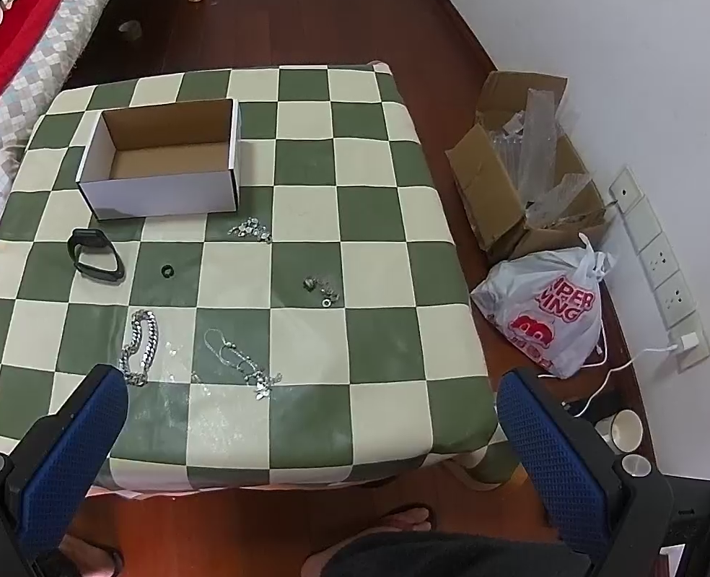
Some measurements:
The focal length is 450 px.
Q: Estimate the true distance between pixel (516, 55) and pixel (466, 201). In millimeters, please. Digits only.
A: 575
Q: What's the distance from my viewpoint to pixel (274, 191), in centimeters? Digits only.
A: 51.3
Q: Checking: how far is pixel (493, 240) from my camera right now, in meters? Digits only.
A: 0.944
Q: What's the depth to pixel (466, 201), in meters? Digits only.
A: 1.025
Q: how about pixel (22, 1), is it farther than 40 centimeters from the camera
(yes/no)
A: yes
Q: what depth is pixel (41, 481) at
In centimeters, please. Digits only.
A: 6.0
